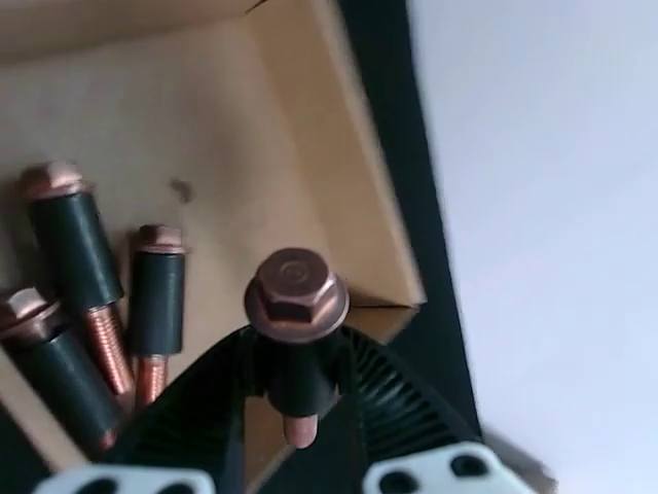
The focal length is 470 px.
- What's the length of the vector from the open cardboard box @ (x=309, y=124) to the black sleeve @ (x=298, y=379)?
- 13.4 centimetres
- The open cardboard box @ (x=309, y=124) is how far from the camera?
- 21.1 centimetres
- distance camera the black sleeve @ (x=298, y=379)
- 10.7 centimetres
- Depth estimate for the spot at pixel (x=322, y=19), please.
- 18.3 centimetres
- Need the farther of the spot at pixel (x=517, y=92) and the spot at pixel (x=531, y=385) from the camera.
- the spot at pixel (x=531, y=385)
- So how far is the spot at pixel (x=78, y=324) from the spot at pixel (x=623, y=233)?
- 24.5 centimetres
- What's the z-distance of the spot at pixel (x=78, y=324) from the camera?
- 15.2 centimetres
